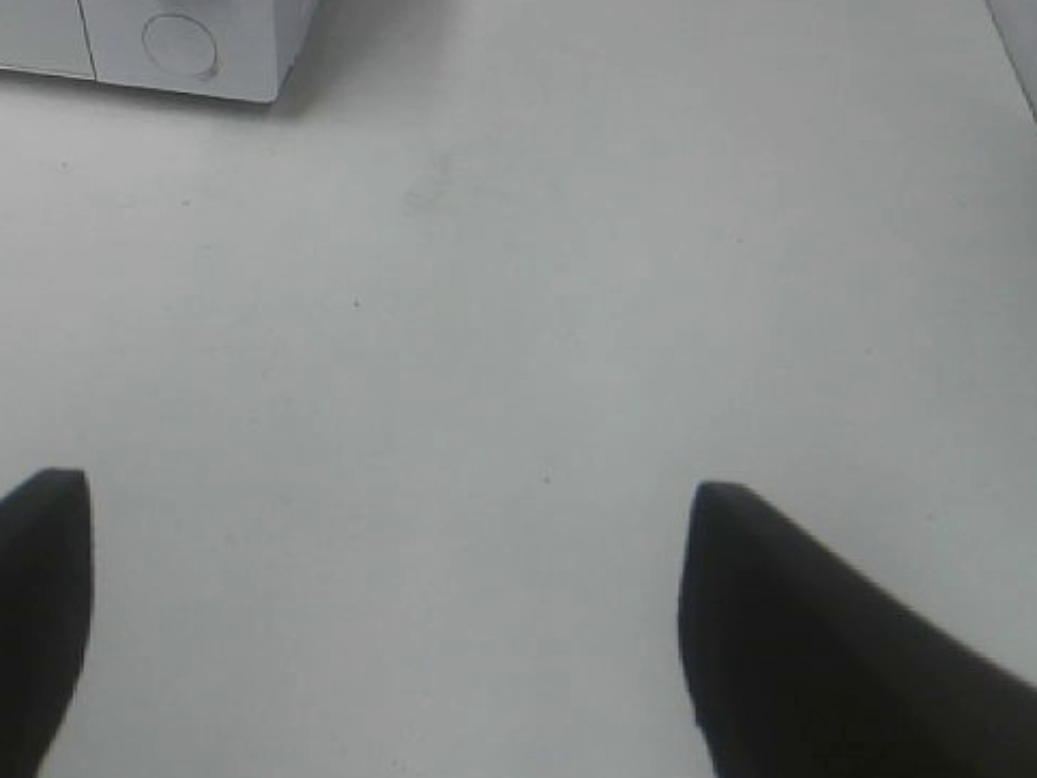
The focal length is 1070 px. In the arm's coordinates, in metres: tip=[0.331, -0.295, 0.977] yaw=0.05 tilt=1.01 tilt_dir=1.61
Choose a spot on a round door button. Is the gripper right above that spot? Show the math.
Round door button: at (177, 41)
Going straight down, the gripper lands: below the picture
Error right in the picture ≈ -0.095 m
Error up in the picture ≈ 0.349 m
Picture right, in the arm's axes = (cos(yaw), sin(yaw)) = (cos(0.05), sin(0.05)) = (0.999, 0.050)
Picture up, in the arm's axes = (-sin(yaw), cos(yaw)) = (-0.050, 0.999)
Move = error right × picture right + error up × picture up = -0.095 × (0.999, 0.050) + 0.349 × (-0.050, 0.999) = (-0.112, 0.344) m
Goal = tip + move = (0.331, -0.295) + (-0.112, 0.344) = (0.219, 0.049) m
Length of the move = √((-0.112)² + 0.344²) = 0.362 m
Lined up (within 0.02 m)? 0.362 ≥ 0.02, so no
